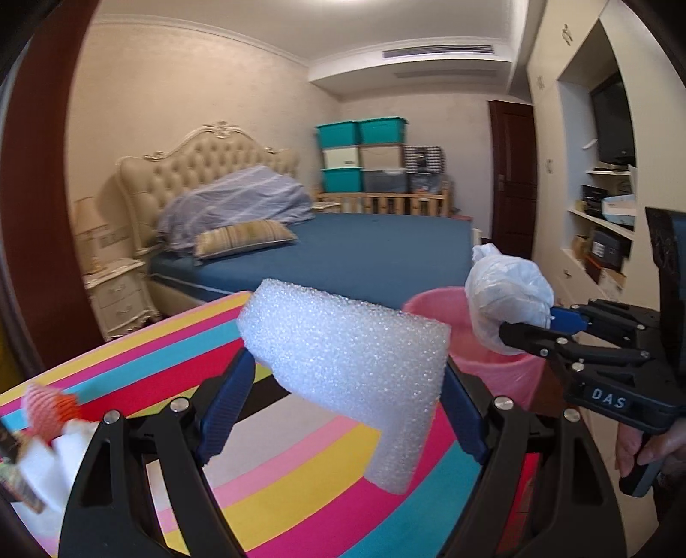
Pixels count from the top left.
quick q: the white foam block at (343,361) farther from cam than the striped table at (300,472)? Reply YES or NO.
NO
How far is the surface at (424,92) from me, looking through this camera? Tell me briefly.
3.05 m or so.
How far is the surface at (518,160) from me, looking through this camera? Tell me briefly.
2.67 m, roughly.
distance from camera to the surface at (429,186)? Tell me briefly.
2.84 m or so.
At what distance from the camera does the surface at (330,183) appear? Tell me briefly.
That's 3.40 m.
